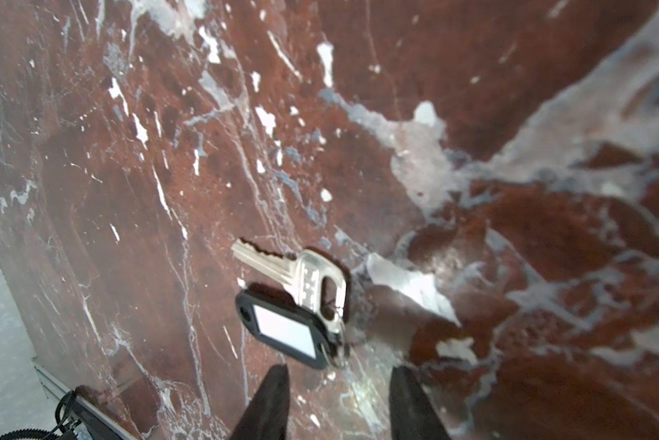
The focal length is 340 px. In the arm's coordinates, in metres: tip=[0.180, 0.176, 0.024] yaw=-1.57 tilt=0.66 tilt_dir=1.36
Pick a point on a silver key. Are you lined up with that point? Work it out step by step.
Silver key: pixel (299, 274)
Going straight down, the gripper lands at: (360, 346)
Offset right in the image ≈ -0.025 m
Offset up in the image ≈ 0.015 m
Image right, in the arm's axes = (cos(yaw), sin(yaw)) = (cos(-1.57), sin(-1.57)) = (0.001, -1.000)
Image up, in the arm's axes = (-sin(yaw), cos(yaw)) = (1.000, 0.001)
Move = offset right × image right + offset up × image up = -0.025 × (0.001, -1.000) + 0.015 × (1.000, 0.001) = (0.015, 0.025) m
New position = tip + move = (0.180, 0.176) + (0.015, 0.025) = (0.195, 0.201) m
Distance to move = √(0.015² + 0.025²) = 0.029 m
Lined up (within 0.02 m)? 0.029 ≥ 0.02, so no
